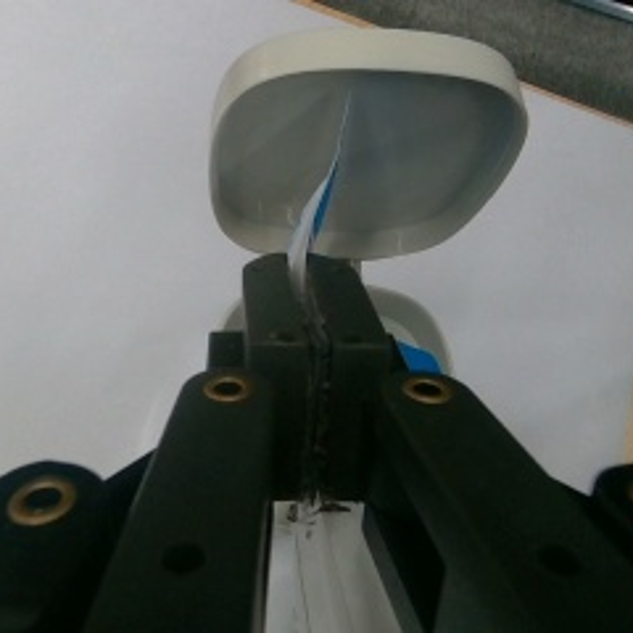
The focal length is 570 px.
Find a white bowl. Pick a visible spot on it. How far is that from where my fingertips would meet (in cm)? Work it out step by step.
Where the fingertips would meet: at (306, 326), depth: about 11.2 cm
White bowl: at (370, 59), depth: about 11.2 cm
Ahead = object depth - fingertip depth = 11.2 - 11.2 = 0.0 cm
Right of the fingertips: about 1.3 cm
Down from the fingertips: about -5.2 cm
Total distance = sqrt(ahead^2 + right^2 + down^2) = sqrt(0.0^2 + 1.3^2 + (-5.2)^2) = 5.4 cm
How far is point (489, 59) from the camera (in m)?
0.116
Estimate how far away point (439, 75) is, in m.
0.112
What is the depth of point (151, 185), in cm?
30.9
